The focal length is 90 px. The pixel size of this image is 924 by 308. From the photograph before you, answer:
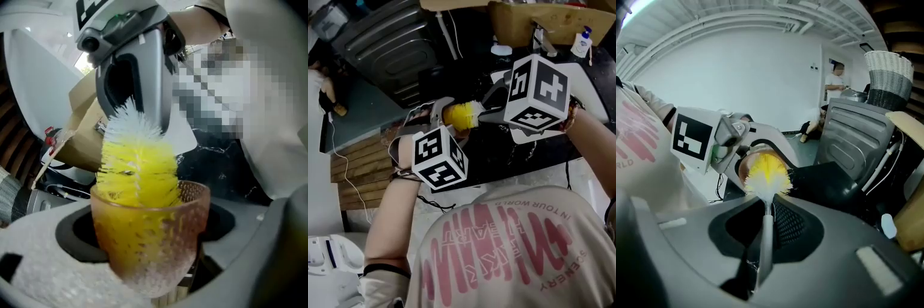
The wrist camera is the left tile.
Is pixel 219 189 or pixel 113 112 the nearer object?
pixel 113 112

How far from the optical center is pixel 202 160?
214 millimetres

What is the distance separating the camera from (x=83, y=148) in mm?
394

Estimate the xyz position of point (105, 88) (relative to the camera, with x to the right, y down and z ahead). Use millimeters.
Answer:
(-53, -74, 80)

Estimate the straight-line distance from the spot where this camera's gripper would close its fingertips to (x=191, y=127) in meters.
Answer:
0.247

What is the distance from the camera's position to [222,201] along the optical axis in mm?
72

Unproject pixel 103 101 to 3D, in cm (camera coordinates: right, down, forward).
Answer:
(-6.0, -6.3, 8.9)

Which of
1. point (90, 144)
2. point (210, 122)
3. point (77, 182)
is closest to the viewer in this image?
point (210, 122)

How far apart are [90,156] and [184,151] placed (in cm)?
49.9

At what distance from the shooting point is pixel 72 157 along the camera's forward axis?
0.458 metres

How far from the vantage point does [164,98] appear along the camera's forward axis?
65mm

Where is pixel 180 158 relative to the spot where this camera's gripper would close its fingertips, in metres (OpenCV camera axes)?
(0.076, -0.039, 0.138)

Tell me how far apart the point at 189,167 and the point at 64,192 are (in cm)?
63.6

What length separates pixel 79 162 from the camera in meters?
0.545

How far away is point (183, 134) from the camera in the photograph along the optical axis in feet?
0.924

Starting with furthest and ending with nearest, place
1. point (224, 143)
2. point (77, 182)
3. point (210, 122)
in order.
point (77, 182)
point (210, 122)
point (224, 143)

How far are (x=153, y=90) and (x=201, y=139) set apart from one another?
22.5 cm

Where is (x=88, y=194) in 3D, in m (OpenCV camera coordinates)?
(-0.450, 0.289, 0.512)

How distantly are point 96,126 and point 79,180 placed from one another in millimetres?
1246

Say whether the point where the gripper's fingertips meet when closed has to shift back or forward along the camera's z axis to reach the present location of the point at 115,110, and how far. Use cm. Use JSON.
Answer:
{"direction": "back", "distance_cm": 2.5}

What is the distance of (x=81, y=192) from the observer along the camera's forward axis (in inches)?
18.93

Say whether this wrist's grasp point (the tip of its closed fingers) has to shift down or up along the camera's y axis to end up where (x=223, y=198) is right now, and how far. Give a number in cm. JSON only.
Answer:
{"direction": "down", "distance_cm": 3.8}

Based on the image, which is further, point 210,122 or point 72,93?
point 72,93

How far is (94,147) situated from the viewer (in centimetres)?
42.2

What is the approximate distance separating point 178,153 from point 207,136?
0.093m

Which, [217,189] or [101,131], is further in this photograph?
[101,131]

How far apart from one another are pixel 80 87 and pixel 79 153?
0.738 m
